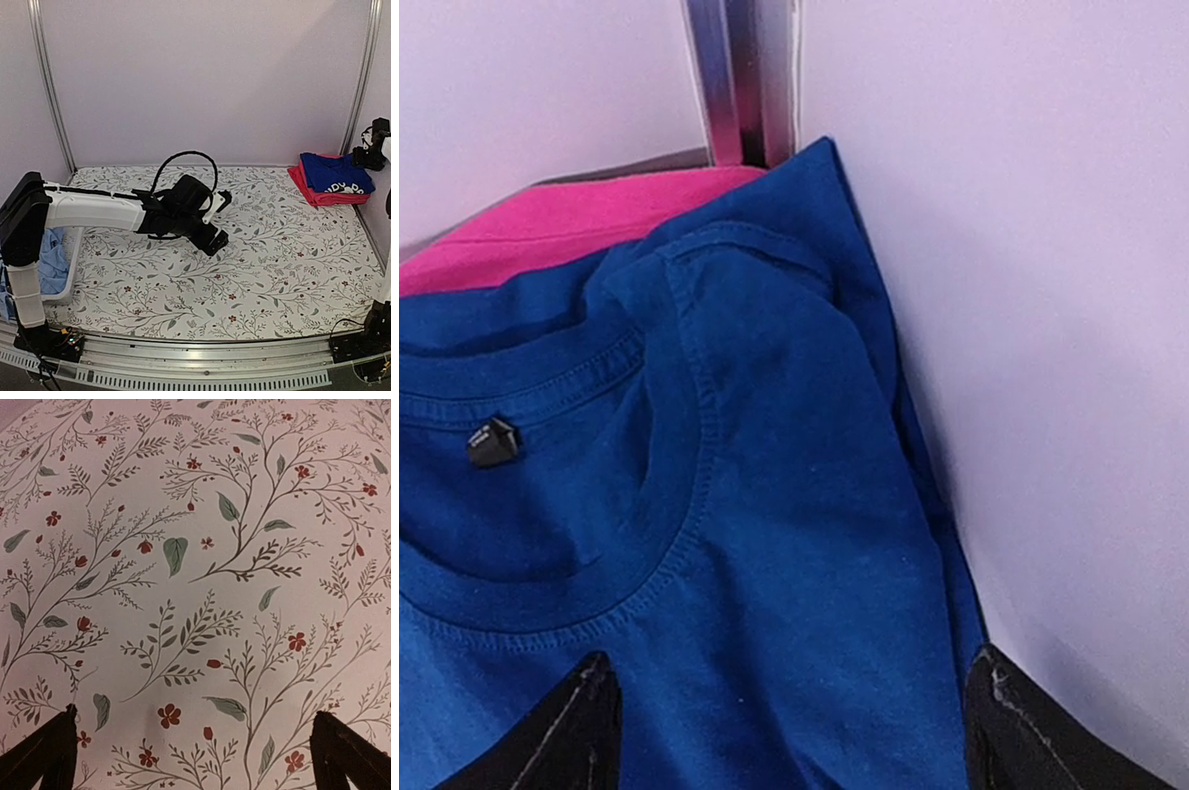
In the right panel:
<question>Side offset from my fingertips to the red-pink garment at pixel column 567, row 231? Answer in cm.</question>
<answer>8.3 left</answer>
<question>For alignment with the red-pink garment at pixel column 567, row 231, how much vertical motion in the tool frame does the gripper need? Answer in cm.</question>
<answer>5.8 up</answer>
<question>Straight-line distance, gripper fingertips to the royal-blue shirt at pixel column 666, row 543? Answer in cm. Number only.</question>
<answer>7.5</answer>
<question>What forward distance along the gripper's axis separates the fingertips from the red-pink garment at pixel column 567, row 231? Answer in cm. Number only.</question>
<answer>14.3</answer>
